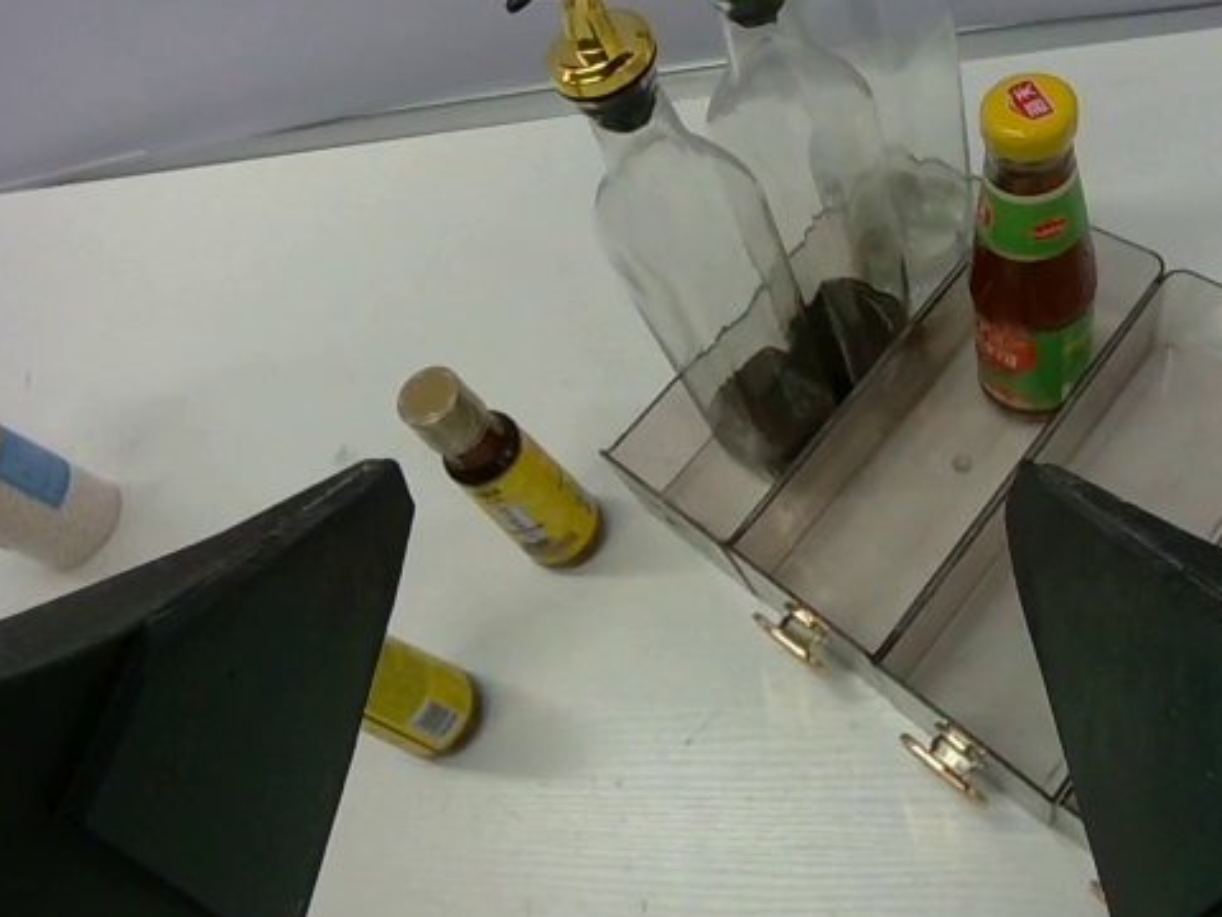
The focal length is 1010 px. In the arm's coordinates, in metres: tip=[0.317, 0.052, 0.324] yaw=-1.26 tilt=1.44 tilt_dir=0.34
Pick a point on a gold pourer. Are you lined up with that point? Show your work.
Gold pourer: pixel (604, 49)
Where the gripper would land if lowered vertically: (920, 809)
Offset right in the image ≈ -0.050 m
Offset up in the image ≈ 0.178 m
Image right, in the arm's axes = (cos(yaw), sin(yaw)) = (cos(-1.26), sin(-1.26)) = (0.306, -0.952)
Image up, in the arm's axes = (-sin(yaw), cos(yaw)) = (0.952, 0.306)
Move = offset right × image right + offset up × image up = -0.050 × (0.306, -0.952) + 0.178 × (0.952, 0.306) = (0.154, 0.102) m
Goal = tip + move = (0.317, 0.052) + (0.154, 0.102) = (0.471, 0.154) m
Distance to move = √(0.154² + 0.102²) = 0.185 m
Lined up (within 0.02 m)? 0.185 ≥ 0.02, so no
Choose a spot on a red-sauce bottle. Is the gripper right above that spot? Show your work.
Red-sauce bottle: pixel (1034, 253)
Where the gripper would land if lowered vertically: (920, 809)
Offset right in the image ≈ 0.075 m
Offset up in the image ≈ 0.172 m
Image right, in the arm's axes = (cos(yaw), sin(yaw)) = (cos(-1.26), sin(-1.26)) = (0.306, -0.952)
Image up, in the arm's axes = (-sin(yaw), cos(yaw)) = (0.952, 0.306)
Move = offset right × image right + offset up × image up = 0.075 × (0.306, -0.952) + 0.172 × (0.952, 0.306) = (0.187, -0.019) m
Goal = tip + move = (0.317, 0.052) + (0.187, -0.019) = (0.504, 0.033) m
Distance to move = √(0.187² + (-0.019)²) = 0.188 m
Lined up (within 0.02 m)? 0.188 ≥ 0.02, so no
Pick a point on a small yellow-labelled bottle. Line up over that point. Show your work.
Small yellow-labelled bottle: pixel (423, 709)
Where the gripper would land if lowered vertically: (920, 809)
Offset right in the image ≈ -0.207 m
Offset up in the image ≈ 0.041 m
Image right, in the arm's axes = (cos(yaw), sin(yaw)) = (cos(-1.26), sin(-1.26)) = (0.306, -0.952)
Image up, in the arm's axes = (-sin(yaw), cos(yaw)) = (0.952, 0.306)
Move = offset right × image right + offset up × image up = -0.207 × (0.306, -0.952) + 0.041 × (0.952, 0.306) = (-0.024, 0.210) m
Goal = tip + move = (0.317, 0.052) + (-0.024, 0.210) = (0.293, 0.262) m
Distance to move = √((-0.024)² + 0.210²) = 0.211 m
Lined up to begin with (within 0.02 m)? 0.211 ≥ 0.02, so no
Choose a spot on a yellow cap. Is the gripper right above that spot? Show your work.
Yellow cap: pixel (1029, 110)
Where the gripper would land if lowered vertically: (920, 809)
Offset right in the image ≈ 0.077 m
Offset up in the image ≈ 0.188 m
Image right, in the arm's axes = (cos(yaw), sin(yaw)) = (cos(-1.26), sin(-1.26)) = (0.306, -0.952)
Image up, in the arm's axes = (-sin(yaw), cos(yaw)) = (0.952, 0.306)
Move = offset right × image right + offset up × image up = 0.077 × (0.306, -0.952) + 0.188 × (0.952, 0.306) = (0.203, -0.016) m
Goal = tip + move = (0.317, 0.052) + (0.203, -0.016) = (0.520, 0.036) m
Distance to move = √(0.203² + (-0.016)²) = 0.204 m
Lined up (within 0.02 m)? 0.204 ≥ 0.02, so no
